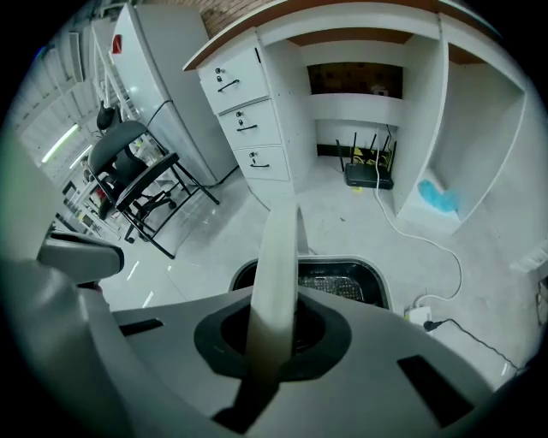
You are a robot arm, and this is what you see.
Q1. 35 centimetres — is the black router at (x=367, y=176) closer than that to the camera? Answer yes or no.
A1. No.

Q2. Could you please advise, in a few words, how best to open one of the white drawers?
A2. Pull its black handle gently outward.

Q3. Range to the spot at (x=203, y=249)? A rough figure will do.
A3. 60 centimetres.

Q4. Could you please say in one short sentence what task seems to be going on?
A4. A gripper seems to be holding a long, pale object above a black bin, perhaps to place it inside.

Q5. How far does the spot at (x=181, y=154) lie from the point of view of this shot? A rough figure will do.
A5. 74 centimetres.

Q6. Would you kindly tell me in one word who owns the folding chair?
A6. Unknown

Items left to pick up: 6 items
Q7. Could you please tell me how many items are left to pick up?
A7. There are 6 items left to pick up.

